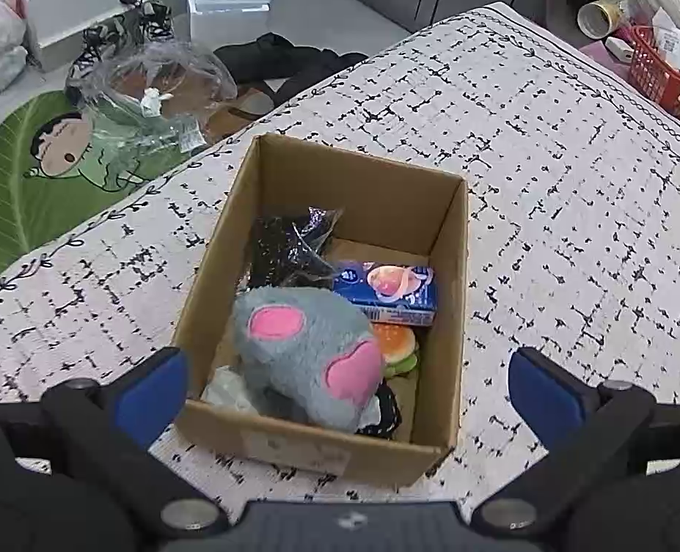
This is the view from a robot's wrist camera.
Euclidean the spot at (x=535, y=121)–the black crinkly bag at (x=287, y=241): 32.6 centimetres.
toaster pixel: Not in frame.
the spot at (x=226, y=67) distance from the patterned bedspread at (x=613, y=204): 93.6 centimetres.
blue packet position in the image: (x=393, y=290)
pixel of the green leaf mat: (x=19, y=175)
